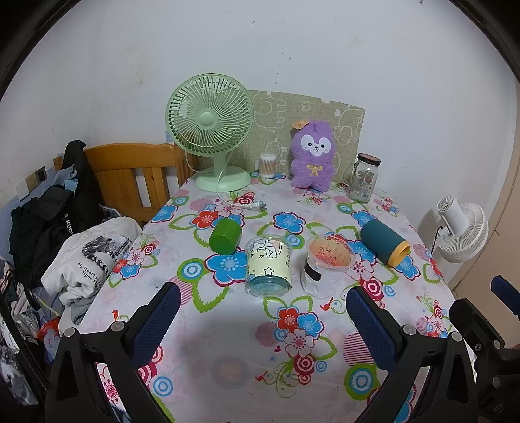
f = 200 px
Is the purple plush or the pale yellow label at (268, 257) the larger object in real life? Answer: The purple plush.
Thinking about the pale yellow label, would the purple plush need to go farther away from the camera or closer to the camera to end up in the same spot? Answer: Closer.
Toward the purple plush: must the green fan shift left or right in the frame? Answer: Right.
Considering only the image's vertical axis, to reach the pale yellow label, which way does the green fan need to move? Answer: Down.
To get the pale yellow label onto the purple plush, is the required image direction down or up? Answer: Up.
